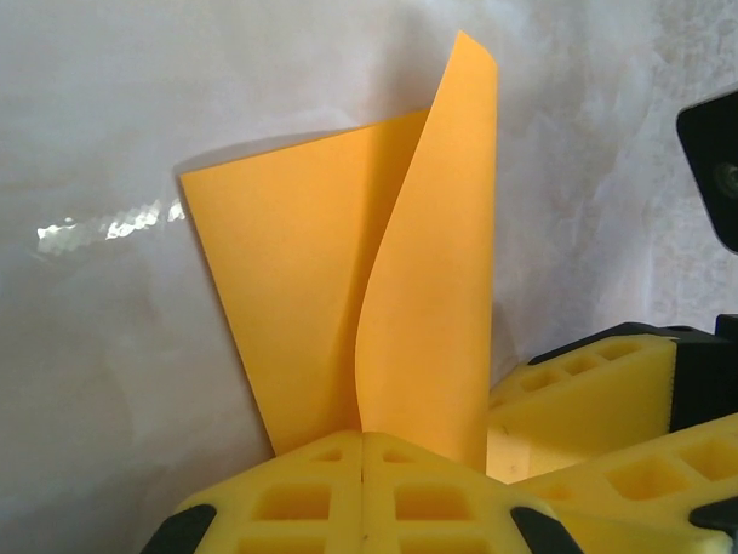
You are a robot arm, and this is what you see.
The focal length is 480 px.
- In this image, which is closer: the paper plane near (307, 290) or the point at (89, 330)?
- the point at (89, 330)
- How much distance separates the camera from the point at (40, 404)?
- 6 centimetres
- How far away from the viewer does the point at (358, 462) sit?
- 8 centimetres
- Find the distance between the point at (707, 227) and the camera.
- 30 centimetres
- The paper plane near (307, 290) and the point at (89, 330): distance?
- 3 centimetres
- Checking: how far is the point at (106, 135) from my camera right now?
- 6 centimetres
